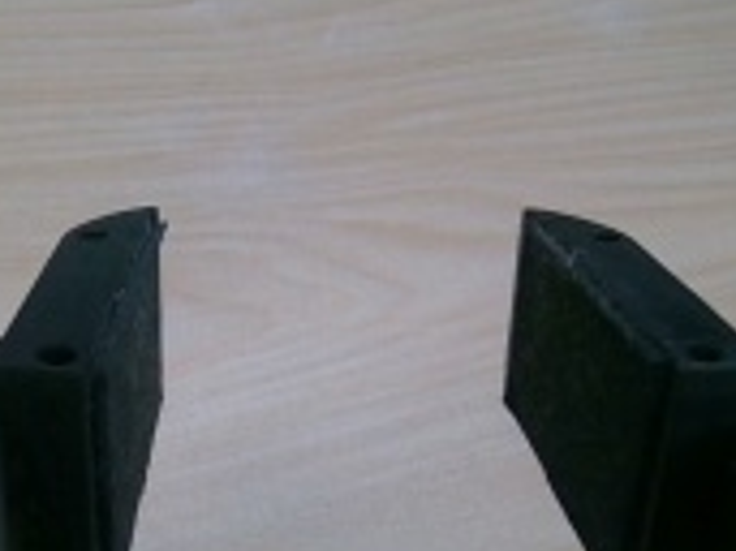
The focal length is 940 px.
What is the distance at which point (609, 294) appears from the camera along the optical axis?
9.3cm

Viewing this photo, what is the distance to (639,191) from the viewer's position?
28.8 cm

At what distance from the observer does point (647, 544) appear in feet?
0.285

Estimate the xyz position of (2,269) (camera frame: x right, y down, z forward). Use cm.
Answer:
(-8.4, -0.1, 20.8)

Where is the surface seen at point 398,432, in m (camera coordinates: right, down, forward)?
(0.006, 0.035, 0.210)

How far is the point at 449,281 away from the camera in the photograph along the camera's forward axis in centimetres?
24.4

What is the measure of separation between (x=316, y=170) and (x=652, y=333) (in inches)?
7.06

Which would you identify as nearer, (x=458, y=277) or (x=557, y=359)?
(x=557, y=359)

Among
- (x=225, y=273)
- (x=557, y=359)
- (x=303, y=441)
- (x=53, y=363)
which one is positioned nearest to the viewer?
(x=53, y=363)

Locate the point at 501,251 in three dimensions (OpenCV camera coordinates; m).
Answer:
(0.035, -0.006, 0.256)

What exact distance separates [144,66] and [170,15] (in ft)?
0.088

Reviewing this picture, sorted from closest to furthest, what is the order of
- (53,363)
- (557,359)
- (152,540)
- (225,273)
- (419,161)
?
(53,363)
(557,359)
(152,540)
(225,273)
(419,161)

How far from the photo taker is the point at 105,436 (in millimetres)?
79

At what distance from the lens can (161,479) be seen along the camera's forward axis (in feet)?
0.610

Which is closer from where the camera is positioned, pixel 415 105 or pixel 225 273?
pixel 225 273

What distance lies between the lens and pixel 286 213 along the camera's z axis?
9.59 inches

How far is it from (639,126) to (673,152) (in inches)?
0.54

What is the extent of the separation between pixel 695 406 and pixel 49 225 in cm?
17.5

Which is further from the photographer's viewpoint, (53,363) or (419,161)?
(419,161)

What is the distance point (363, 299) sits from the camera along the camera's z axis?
0.232 m

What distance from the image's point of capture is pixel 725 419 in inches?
3.24

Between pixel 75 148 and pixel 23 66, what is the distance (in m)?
0.035

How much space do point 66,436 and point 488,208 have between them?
201 millimetres
